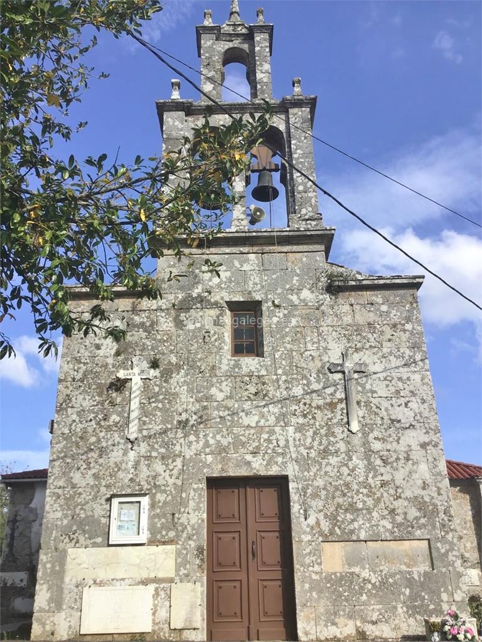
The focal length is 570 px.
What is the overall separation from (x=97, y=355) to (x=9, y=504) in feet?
19.1

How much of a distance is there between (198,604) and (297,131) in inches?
284

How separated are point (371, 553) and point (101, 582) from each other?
336cm

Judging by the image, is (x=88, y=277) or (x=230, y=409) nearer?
(x=88, y=277)

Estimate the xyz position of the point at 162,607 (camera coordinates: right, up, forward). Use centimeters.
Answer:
(-94, -346, 686)

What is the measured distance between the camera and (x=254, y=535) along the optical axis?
23.9 ft

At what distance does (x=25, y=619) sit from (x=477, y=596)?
25.8ft

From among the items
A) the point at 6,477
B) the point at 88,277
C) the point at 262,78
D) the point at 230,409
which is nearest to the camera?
the point at 88,277

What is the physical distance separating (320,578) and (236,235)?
16.0 ft

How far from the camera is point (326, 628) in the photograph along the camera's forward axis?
6.75 m

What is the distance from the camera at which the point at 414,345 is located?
319 inches

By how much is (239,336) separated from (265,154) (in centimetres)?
331

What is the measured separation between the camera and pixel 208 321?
8.22 m

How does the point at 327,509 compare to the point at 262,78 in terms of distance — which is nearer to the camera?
the point at 327,509

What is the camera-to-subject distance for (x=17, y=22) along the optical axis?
4.98 meters

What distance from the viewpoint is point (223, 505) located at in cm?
744

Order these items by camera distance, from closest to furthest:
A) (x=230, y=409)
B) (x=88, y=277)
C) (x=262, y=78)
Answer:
(x=88, y=277) → (x=230, y=409) → (x=262, y=78)

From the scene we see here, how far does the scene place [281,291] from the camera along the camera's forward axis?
8406mm

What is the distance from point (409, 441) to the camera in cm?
758

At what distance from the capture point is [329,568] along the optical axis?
701 centimetres

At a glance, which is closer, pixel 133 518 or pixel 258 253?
pixel 133 518

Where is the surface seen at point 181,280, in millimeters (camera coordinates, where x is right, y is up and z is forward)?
(-896, 605, 8500)

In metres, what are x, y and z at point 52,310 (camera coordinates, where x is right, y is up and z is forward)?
(-1.88, 0.10, 5.65)
